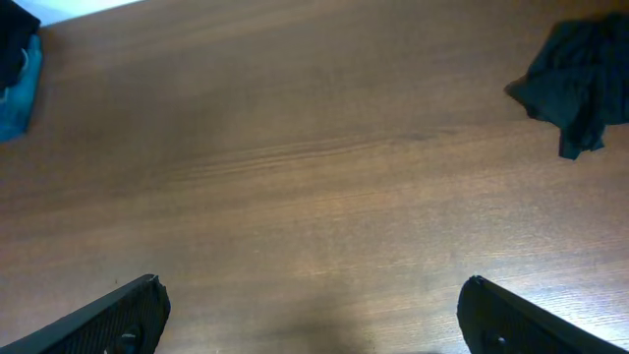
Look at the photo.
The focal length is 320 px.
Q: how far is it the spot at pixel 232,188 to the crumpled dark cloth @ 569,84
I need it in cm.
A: 54.2
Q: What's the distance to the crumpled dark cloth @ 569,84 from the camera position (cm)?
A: 47.0
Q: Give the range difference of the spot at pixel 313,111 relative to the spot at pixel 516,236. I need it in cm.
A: 9.9
